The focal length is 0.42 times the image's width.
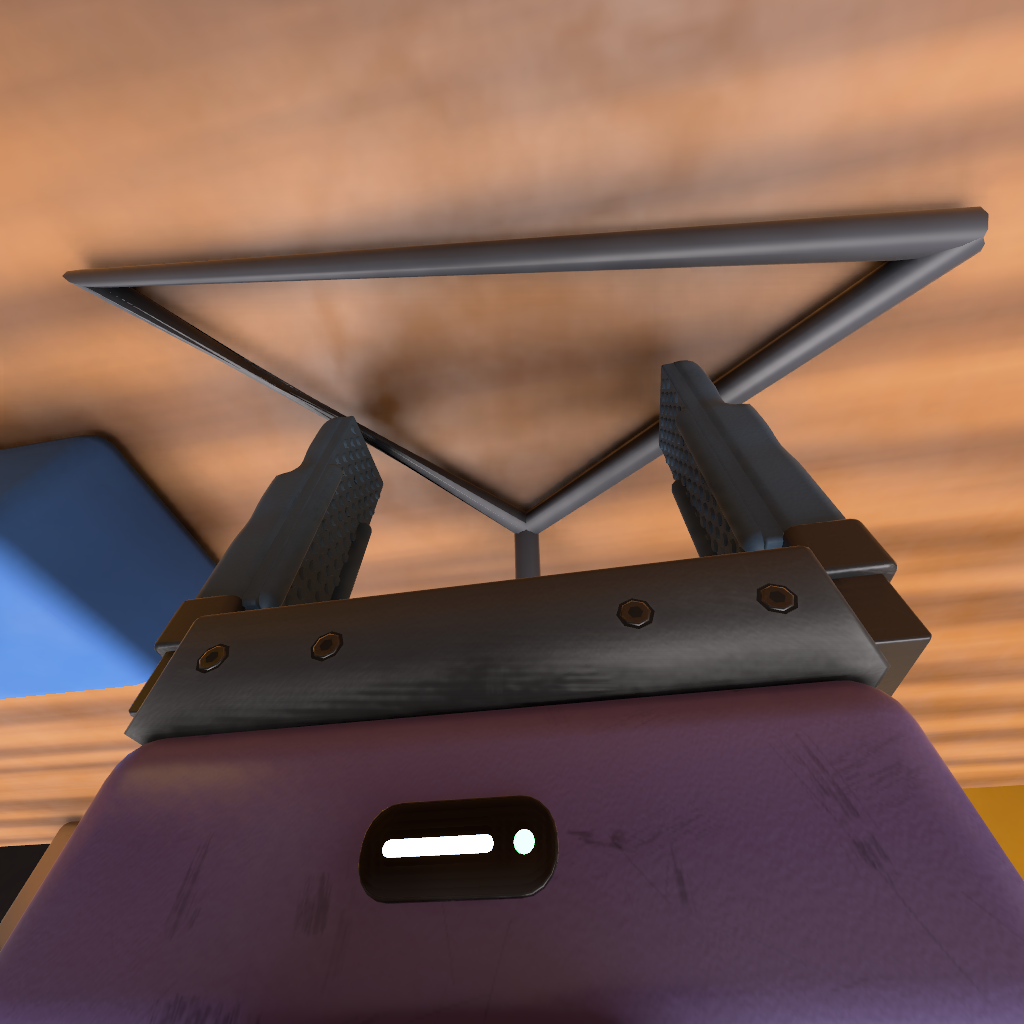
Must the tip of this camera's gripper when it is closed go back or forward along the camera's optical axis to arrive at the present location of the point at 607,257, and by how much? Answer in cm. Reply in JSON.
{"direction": "back", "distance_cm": 2.9}

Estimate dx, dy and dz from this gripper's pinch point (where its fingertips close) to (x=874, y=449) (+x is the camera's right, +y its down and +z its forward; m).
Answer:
(0.137, 0.003, 0.024)

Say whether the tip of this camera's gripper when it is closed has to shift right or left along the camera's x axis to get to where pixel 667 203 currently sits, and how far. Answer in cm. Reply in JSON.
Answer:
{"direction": "right", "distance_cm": 4.2}

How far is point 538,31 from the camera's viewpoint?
0.341 feet

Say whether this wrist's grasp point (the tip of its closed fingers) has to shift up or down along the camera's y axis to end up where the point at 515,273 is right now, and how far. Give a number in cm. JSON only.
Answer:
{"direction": "up", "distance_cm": 3.9}

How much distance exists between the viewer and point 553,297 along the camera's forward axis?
0.140 m

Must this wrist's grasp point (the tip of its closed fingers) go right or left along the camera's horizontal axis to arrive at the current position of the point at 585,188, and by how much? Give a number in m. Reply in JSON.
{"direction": "right", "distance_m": 0.020}

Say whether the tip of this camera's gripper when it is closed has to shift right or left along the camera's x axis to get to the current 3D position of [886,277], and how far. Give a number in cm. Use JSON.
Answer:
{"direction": "right", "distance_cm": 10.4}

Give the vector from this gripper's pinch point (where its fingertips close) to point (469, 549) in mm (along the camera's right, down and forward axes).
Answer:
(-18, 44, 58)

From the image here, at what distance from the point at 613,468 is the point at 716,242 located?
74mm

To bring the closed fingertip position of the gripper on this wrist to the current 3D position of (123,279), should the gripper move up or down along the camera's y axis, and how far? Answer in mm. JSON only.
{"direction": "up", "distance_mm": 36}

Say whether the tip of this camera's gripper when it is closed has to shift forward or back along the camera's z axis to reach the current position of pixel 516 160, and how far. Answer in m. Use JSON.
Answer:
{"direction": "back", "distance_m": 0.032}

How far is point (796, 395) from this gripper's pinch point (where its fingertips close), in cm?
10.0

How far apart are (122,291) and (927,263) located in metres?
0.222

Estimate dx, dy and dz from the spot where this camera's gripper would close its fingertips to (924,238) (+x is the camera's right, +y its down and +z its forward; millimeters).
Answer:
(107, -44, -31)

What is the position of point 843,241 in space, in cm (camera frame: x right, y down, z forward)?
(8.6, -7.0, 12.0)

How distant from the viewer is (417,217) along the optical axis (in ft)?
0.416

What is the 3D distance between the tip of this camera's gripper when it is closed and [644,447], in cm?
4.9

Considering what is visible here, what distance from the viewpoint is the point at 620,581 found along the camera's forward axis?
6.6 cm

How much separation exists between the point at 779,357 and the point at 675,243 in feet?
0.162
